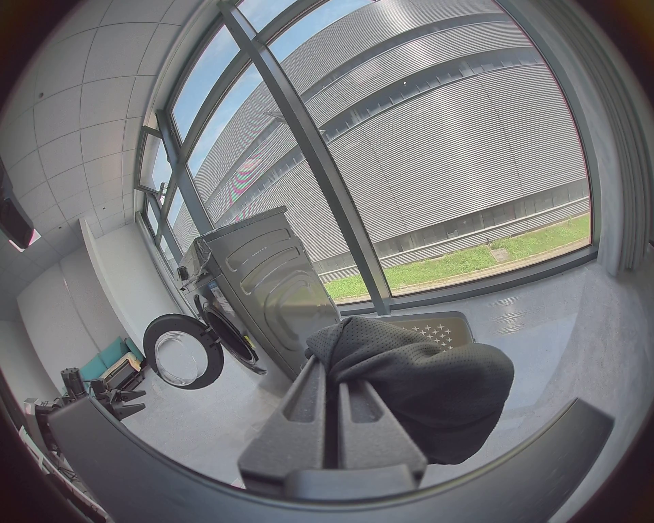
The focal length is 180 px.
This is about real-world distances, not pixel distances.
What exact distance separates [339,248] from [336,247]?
23 millimetres

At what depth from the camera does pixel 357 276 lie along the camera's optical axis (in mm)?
1168

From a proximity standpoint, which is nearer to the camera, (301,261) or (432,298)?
(301,261)

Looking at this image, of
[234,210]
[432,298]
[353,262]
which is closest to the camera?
[432,298]

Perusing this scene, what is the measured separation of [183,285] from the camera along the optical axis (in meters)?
0.63

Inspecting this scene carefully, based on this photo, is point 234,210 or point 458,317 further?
point 234,210

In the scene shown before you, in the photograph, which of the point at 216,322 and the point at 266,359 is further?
the point at 216,322

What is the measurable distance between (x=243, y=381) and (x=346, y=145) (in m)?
1.63

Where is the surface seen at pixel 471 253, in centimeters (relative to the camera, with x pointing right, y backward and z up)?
(78.4, -80.0, 3.9)

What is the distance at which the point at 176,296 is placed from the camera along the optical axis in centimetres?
313.9

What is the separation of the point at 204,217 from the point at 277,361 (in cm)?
176.4

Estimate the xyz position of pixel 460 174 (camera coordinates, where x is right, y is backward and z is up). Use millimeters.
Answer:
(629, -665, 409)

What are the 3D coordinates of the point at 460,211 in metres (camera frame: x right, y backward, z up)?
(0.664, -0.740, 0.249)

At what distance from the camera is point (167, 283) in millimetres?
3057

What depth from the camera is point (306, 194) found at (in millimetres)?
1053

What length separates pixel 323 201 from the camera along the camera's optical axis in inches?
40.15

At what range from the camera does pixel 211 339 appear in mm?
752

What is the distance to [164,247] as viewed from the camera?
9.472ft

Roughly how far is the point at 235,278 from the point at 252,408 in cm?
84.9

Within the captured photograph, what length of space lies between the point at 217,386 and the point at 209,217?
5.356 ft

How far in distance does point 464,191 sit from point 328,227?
2.562 ft

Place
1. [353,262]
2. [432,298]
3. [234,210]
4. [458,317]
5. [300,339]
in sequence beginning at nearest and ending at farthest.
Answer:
[458,317], [300,339], [432,298], [353,262], [234,210]

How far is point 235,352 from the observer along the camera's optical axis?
0.76 m
